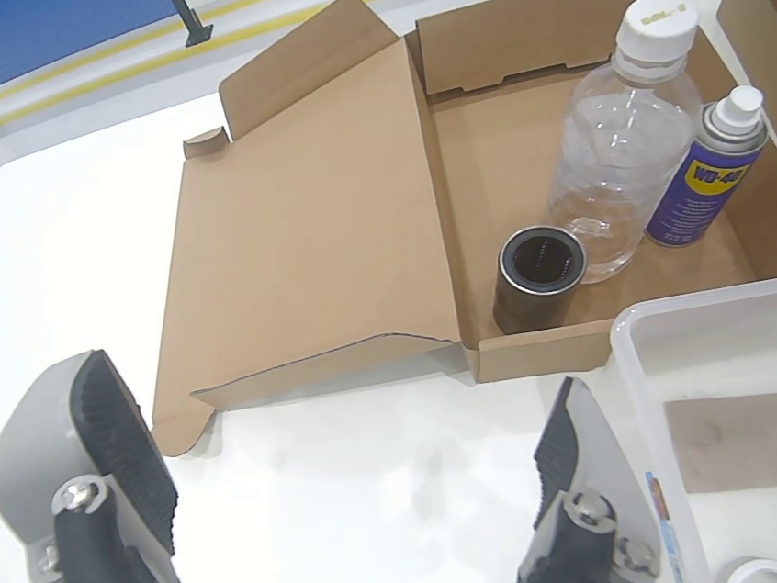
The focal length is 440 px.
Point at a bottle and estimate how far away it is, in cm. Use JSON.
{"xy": [618, 165], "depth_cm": 21.9}
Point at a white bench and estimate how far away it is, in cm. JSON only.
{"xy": [311, 497], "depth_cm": 32.4}
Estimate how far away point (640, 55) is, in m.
0.181
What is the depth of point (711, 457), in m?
0.264
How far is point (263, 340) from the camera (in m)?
0.351
